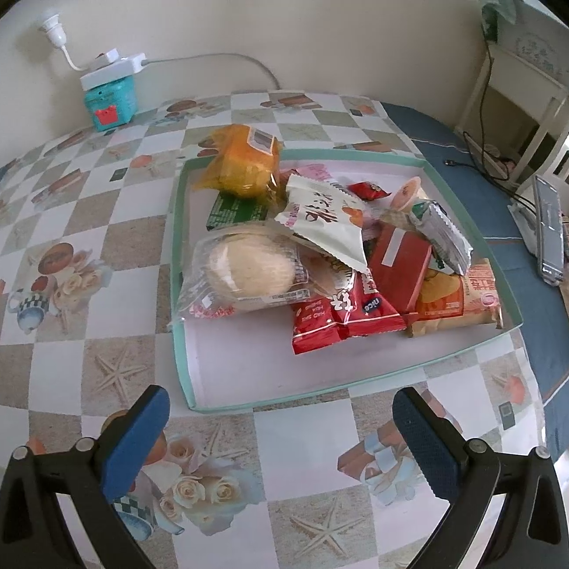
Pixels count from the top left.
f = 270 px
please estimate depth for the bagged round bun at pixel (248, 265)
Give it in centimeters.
14.5 centimeters.
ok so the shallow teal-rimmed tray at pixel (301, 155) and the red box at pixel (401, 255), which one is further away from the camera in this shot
The shallow teal-rimmed tray.
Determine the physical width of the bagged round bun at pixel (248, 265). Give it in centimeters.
5.0 centimeters.
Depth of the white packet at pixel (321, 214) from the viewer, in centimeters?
15.1 centimeters.
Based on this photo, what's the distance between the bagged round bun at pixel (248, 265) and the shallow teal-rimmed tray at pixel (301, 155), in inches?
6.9 inches.
